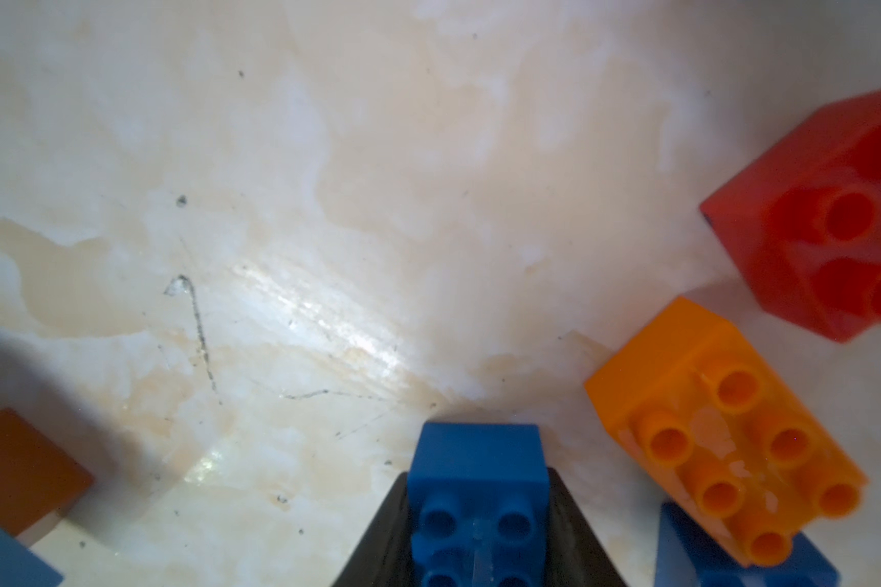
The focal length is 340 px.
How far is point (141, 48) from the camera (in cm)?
7.8
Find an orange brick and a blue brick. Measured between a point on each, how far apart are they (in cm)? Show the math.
Orange brick: pixel (694, 403), depth ≈ 7.0 cm
Blue brick: pixel (479, 478), depth ≈ 7.7 cm
Offset across the image ≈ 4.7 cm
Depth offset = 7.7 - 7.0 = 0.7 cm
Distance = √(offset across the image² + depth offset²) = √(4.7² + 0.7²) = 4.8 cm
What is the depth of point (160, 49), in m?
0.078
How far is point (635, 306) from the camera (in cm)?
8.6
